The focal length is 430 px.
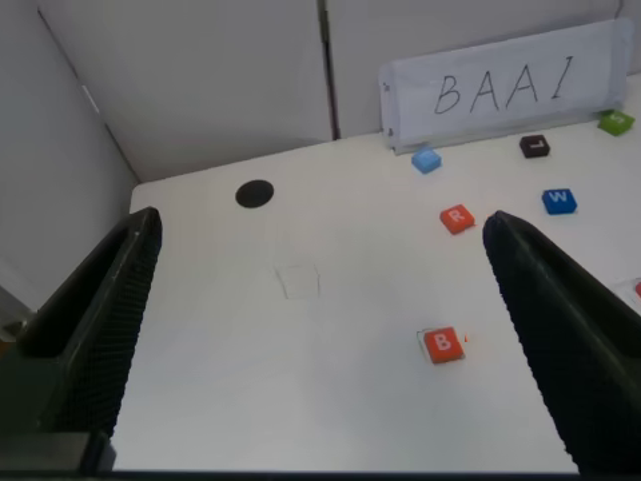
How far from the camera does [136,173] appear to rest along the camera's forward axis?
0.711 m

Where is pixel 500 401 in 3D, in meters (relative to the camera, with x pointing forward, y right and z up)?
(0.431, 0.173, -0.156)

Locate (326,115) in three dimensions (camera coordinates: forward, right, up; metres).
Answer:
(0.666, 0.008, 0.192)

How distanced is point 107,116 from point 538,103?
63.8 cm

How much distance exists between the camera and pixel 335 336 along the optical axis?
49.1cm

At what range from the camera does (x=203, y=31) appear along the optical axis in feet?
1.789

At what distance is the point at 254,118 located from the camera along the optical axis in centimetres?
65.3

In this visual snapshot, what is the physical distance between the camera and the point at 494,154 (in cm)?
64.1

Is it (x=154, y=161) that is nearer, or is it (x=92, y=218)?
(x=92, y=218)

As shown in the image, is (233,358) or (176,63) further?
(176,63)

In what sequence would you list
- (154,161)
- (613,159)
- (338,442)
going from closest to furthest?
(338,442) → (613,159) → (154,161)

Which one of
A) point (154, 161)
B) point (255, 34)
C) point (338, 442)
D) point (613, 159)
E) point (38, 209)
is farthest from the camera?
point (154, 161)

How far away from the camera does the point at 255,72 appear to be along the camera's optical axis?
599mm

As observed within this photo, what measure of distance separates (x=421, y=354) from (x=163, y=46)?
50.0 centimetres

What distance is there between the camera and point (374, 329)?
491mm

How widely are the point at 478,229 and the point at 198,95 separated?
428 mm

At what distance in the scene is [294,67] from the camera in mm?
602

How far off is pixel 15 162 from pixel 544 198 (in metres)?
0.622

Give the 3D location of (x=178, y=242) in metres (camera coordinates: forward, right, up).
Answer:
(0.602, -0.204, -0.003)

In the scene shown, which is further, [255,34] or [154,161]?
[154,161]

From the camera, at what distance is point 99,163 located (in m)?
0.616

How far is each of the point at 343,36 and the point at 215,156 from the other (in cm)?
27.2

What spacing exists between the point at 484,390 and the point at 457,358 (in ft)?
0.125
